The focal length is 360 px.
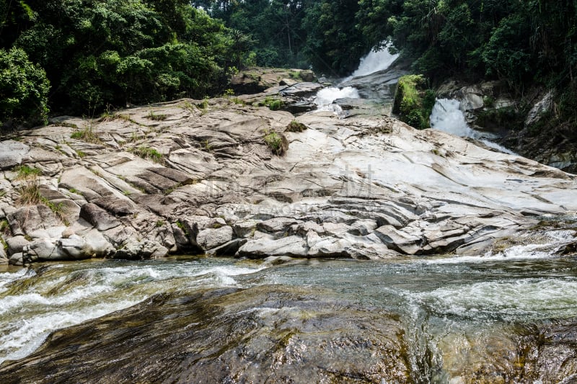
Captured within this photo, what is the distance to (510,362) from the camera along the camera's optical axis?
2.70 metres

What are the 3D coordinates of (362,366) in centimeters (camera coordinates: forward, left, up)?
(270, -55, -131)

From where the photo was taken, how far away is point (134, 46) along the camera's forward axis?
18531mm

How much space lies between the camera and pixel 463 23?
2325 centimetres

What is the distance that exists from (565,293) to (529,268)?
2.07 meters

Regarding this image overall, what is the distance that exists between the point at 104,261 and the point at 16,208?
3.31 m

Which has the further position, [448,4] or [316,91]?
[316,91]

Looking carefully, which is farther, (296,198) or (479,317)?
(296,198)

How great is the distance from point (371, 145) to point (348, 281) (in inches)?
425

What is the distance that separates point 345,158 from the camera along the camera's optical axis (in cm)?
1415

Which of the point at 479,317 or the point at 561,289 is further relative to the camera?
the point at 561,289

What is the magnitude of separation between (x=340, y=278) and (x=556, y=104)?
18.8 meters

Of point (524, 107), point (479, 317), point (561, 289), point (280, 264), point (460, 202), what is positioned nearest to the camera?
point (479, 317)

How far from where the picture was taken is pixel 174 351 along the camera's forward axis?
306 cm

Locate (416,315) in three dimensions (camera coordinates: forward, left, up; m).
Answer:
(3.67, -1.30, -1.25)

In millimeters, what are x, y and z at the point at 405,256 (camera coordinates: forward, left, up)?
(8234, -2670, -1479)

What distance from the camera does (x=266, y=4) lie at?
166 feet

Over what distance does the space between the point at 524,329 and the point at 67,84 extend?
63.4ft

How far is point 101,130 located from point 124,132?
850 mm

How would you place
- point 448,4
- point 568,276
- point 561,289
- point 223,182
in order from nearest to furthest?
point 561,289 → point 568,276 → point 223,182 → point 448,4

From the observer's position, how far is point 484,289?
4520 millimetres

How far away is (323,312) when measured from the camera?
12.2 feet

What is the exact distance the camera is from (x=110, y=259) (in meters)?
9.46
